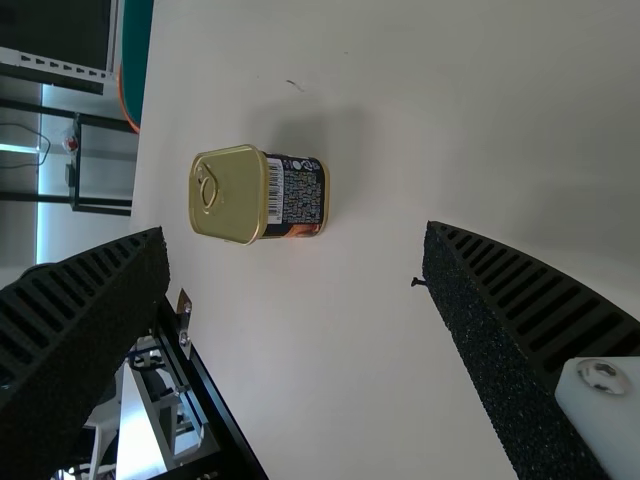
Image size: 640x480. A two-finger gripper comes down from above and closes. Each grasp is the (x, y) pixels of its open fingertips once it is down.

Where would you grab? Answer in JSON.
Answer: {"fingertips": [[260, 254], [263, 137]]}

